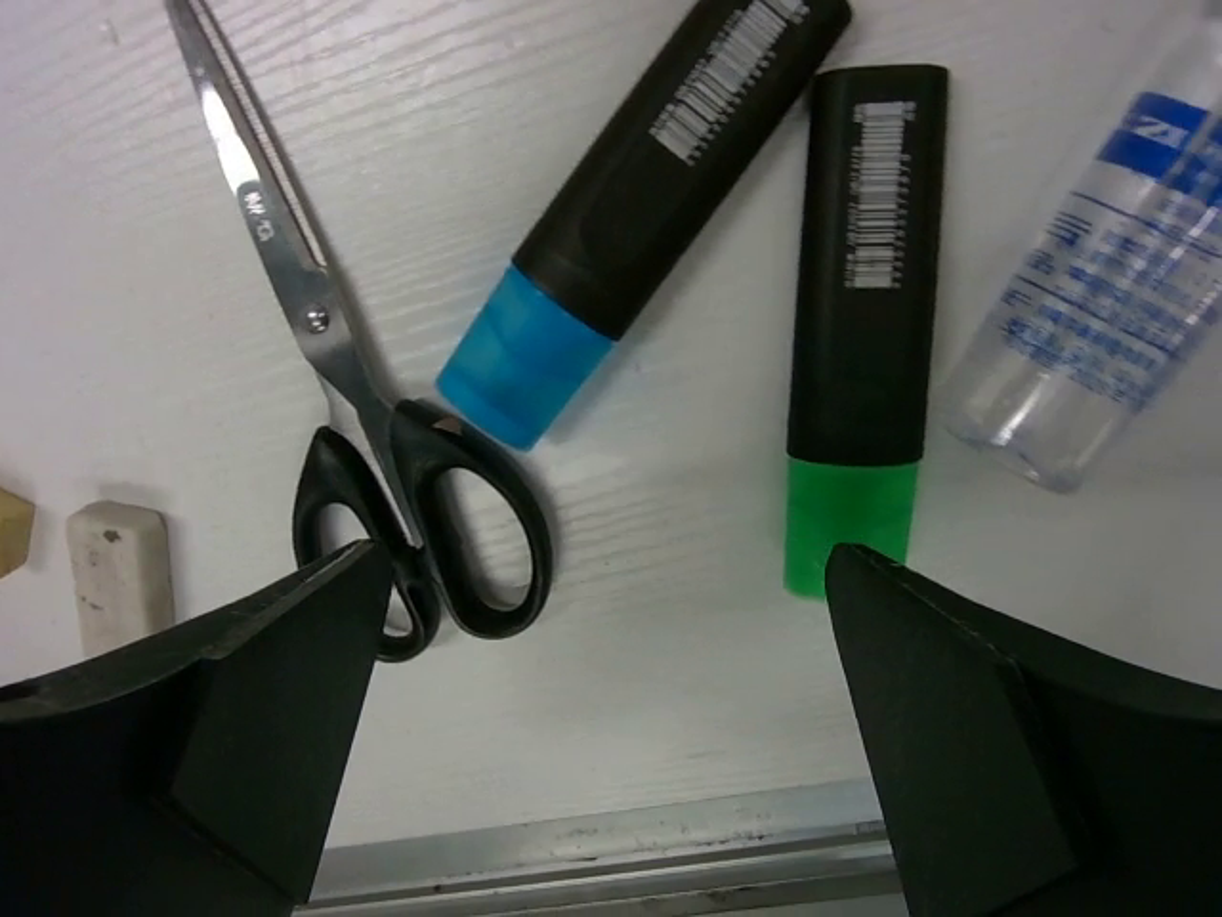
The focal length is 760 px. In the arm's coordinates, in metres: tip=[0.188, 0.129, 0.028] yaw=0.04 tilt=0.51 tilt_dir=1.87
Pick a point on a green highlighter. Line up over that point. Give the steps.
Green highlighter: at (867, 291)
Where the gripper would land: (621, 506)
Error right in the picture ~ 0.047 m
Error up in the picture ~ 0.052 m
Picture right, in the arm's axes = (cos(yaw), sin(yaw)) = (cos(0.04), sin(0.04)) = (0.999, 0.040)
Picture up, in the arm's axes = (-sin(yaw), cos(yaw)) = (-0.040, 0.999)
Move = error right * picture right + error up * picture up = 0.047 * (0.999, 0.040) + 0.052 * (-0.040, 0.999) = (0.045, 0.054) m
New position = tip + move = (0.188, 0.129) + (0.045, 0.054) = (0.233, 0.183) m
Length of the move = sqrt(0.045**2 + 0.054**2) = 0.070 m
Lined up already (within 0.02 m)? 0.070 >= 0.02, so no
